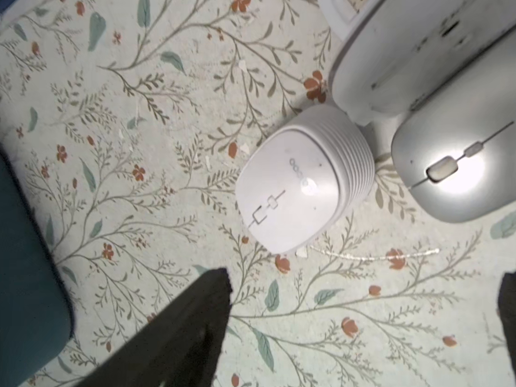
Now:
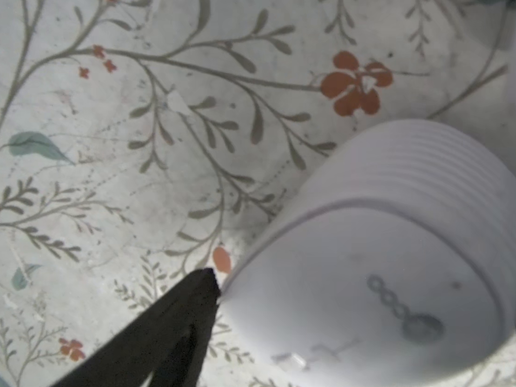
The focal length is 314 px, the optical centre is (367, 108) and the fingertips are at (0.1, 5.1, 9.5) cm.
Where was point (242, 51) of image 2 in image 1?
[277, 54]
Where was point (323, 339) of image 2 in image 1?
[272, 192]
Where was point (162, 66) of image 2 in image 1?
[242, 47]
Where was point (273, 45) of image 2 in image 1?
[290, 56]
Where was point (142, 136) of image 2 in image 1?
[221, 74]
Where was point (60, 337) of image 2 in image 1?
[136, 164]
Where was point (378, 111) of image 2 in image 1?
[323, 103]
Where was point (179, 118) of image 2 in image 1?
[240, 72]
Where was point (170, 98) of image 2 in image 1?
[240, 62]
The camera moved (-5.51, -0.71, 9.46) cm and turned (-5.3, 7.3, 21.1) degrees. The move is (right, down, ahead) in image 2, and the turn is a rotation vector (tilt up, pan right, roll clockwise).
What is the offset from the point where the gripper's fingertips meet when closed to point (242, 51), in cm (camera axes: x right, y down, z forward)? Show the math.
Same point in image 1: (277, 54)
Lens distortion: small, but non-square pixels can throw off triangulation
Estimated depth ≈ 9.1 cm
Right of the camera = (x - centre x) × depth / focal length = (242 - 367) × 9.1 / 314 = -3.6 cm
Down from the camera = (y - centre y) × depth / focal length = (51 - 108) × 9.1 / 314 = -1.7 cm
From the fingertips = (right, down, depth) - fingertips = (-3.6, -1.7, 9.1) - (0.1, 5.1, 9.5) = (-3.7, -6.8, -0.4) cm
Would closing now pinch that exact spot? no
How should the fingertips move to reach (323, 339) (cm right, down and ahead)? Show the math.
Same point in image 1: (272, 192)
Lens distortion: small
Corrected for the turn = (272, 192) rotated by (5.3, -7.3, -21.1) degrees = (263, 201)
Parallax in y = 201 - 339 = -138 px
Pixels from centre = 201 - 108 = 93 px
Depth = (focal length × move down - pixels from centre × move ahead) / parallax = (314 × (-0.71) - 93 × 9.46) / (-138) = (-222.94 - 879.78) / (-138) = -1102.72 / (-138) = 8.0 cm
Right of the camera ≈ -1.1 cm
Down from the camera ≈ 5.5 cm
From the fingertips = (right, down, depth) - fingertips = (-1.1, 5.5, 8.0) - (0.1, 5.1, 9.5) = (-1.2, 0.4, -1.5) cm
Would closing now pinch that exact spot? yes
